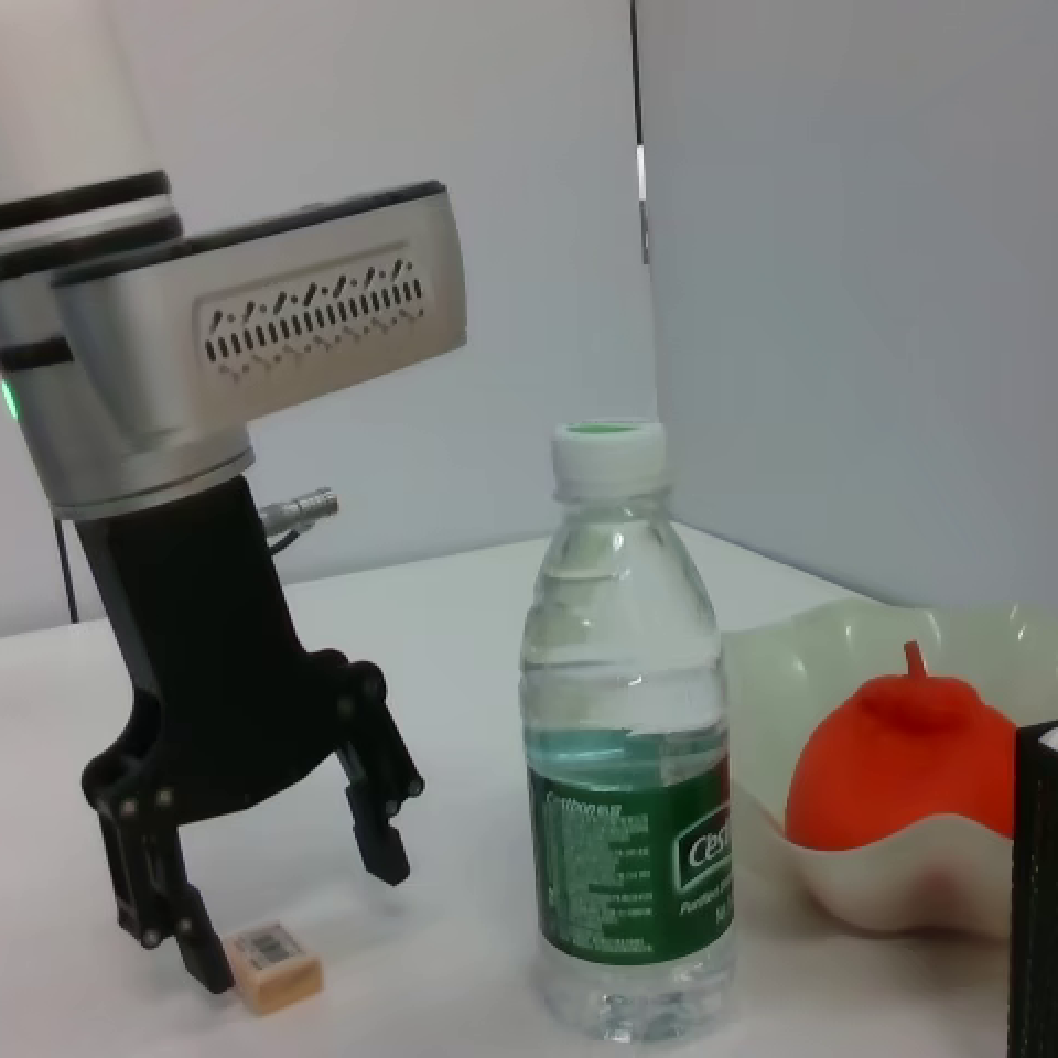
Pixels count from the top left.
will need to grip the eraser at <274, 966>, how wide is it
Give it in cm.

2.5 cm.

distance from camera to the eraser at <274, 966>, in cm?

41.5 cm.

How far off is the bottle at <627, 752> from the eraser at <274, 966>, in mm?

142 mm.

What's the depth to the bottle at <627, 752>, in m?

0.363 m.

